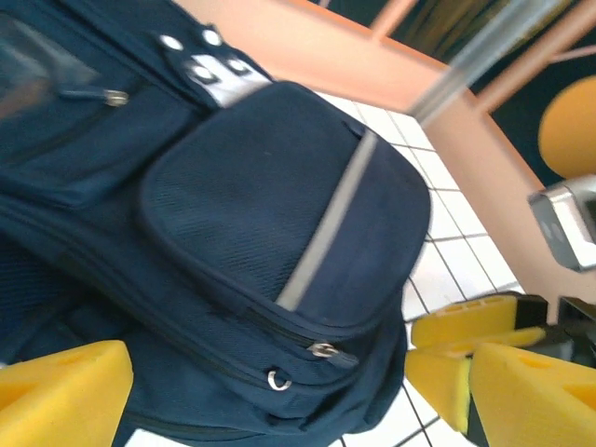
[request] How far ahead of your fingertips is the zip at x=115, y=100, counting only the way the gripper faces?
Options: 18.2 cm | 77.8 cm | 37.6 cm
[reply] 18.2 cm
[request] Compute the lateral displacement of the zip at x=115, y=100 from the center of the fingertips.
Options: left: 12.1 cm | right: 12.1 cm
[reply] left: 12.1 cm
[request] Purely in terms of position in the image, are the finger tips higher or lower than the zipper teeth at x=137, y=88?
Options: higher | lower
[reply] lower
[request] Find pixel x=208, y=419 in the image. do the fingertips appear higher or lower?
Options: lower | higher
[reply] higher
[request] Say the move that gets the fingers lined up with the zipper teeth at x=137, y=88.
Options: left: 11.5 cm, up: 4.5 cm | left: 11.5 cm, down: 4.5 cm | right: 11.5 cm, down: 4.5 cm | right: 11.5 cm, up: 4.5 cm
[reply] left: 11.5 cm, up: 4.5 cm
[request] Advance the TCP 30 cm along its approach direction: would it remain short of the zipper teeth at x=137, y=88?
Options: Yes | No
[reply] No
